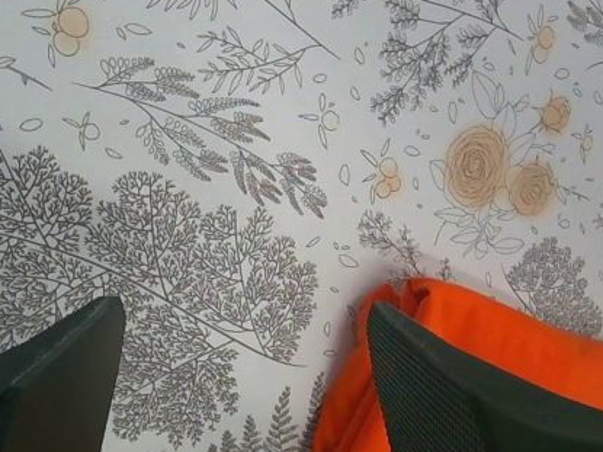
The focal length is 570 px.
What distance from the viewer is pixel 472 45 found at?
0.881ft

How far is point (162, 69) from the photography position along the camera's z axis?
0.669 ft

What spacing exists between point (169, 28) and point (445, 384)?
0.532 ft

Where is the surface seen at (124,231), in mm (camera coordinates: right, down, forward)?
(-66, 2, 207)

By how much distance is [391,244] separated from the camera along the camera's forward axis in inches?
10.52

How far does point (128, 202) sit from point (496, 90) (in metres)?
0.18

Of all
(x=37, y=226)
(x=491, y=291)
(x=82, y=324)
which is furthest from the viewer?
(x=491, y=291)

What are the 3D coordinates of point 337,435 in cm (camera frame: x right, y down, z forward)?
(1.6, 9.4, 25.6)

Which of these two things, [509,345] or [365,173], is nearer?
[365,173]

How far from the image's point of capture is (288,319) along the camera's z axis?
24.8 cm

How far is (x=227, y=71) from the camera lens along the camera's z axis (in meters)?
0.22

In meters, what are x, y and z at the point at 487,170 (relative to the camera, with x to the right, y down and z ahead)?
(0.090, -0.027, 0.287)

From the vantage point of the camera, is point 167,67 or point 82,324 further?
point 167,67

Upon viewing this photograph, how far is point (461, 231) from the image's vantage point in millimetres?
286

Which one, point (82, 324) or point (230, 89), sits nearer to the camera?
point (82, 324)

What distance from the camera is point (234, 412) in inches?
9.59

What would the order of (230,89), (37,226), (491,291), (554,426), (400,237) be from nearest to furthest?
(554,426), (37,226), (230,89), (400,237), (491,291)

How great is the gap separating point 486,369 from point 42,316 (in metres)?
0.16

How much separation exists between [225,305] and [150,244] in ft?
0.14

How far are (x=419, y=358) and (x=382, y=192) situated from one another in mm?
159

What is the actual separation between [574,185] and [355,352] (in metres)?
0.15

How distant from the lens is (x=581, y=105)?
30.9 centimetres

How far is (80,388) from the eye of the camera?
4.30 inches
